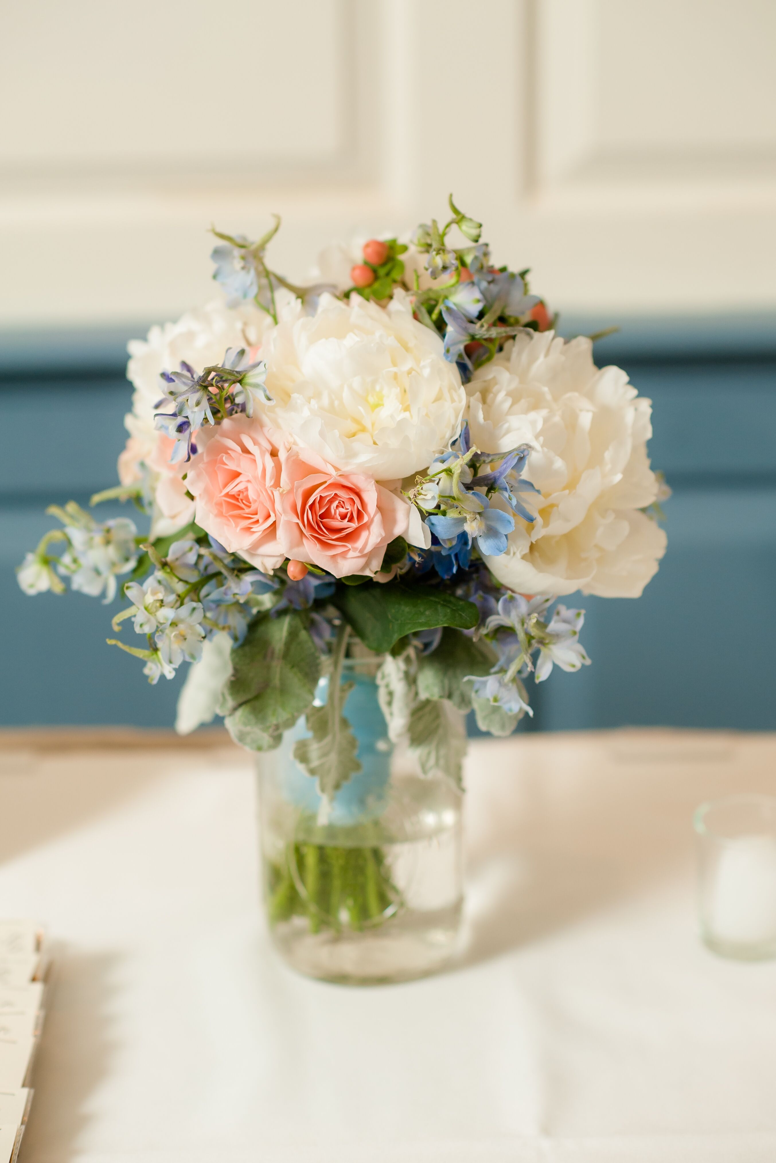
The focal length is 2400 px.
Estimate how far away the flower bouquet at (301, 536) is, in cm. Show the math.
Edge pixels: (591, 348), (275, 940)
Real size: about 29.6 cm
Size in the image = sqrt((591 - 275)^2 + (940 - 348)^2) = 671 px
Distance = focal length * real size / size in the image = 2400 * 29.6 / 671 = 105.9 cm
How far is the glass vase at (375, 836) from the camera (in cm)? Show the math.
Edge pixels: (353, 642), (367, 983)
Real size: about 16.0 cm
Size in the image = sqrt((367 - 353)^2 + (983 - 642)^2) = 341 px
Distance = focal length * real size / size in the image = 2400 * 16.0 / 341 = 112.6 cm
